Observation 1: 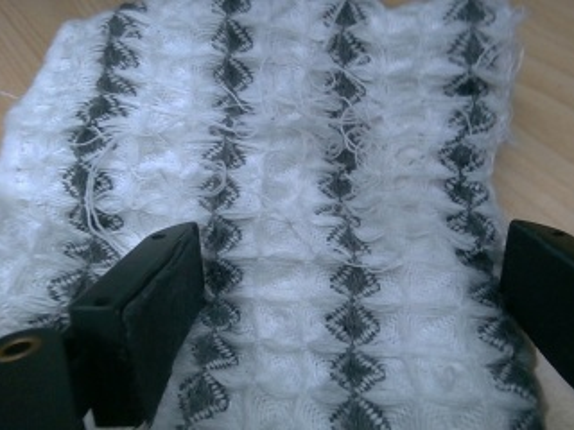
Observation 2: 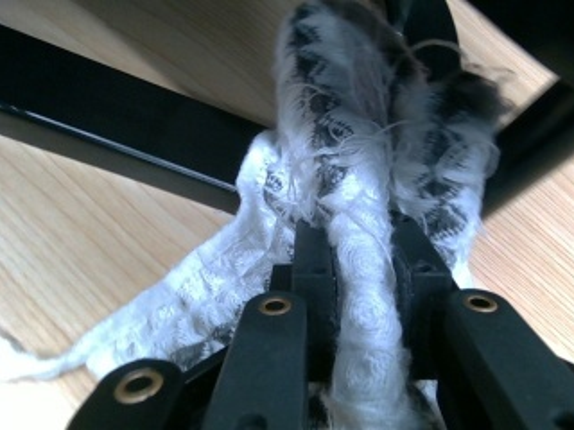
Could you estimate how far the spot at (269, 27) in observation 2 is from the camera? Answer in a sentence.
That's 16.9 centimetres.
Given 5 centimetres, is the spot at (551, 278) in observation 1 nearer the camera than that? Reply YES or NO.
NO.
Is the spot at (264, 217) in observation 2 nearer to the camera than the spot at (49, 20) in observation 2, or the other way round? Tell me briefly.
Should be the spot at (264, 217) in observation 2.
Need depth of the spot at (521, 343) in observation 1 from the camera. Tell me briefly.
Looks like 8.3 centimetres.
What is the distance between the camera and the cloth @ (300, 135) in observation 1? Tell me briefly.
Depth: 10.7 centimetres.
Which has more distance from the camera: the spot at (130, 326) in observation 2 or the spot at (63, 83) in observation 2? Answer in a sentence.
I think the spot at (63, 83) in observation 2.
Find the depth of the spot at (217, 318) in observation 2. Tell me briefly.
About 8.8 centimetres.
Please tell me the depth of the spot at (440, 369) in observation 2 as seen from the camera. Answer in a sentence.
I'd say 6.9 centimetres.
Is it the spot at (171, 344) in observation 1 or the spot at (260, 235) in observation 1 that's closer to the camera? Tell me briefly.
Looks like the spot at (171, 344) in observation 1.
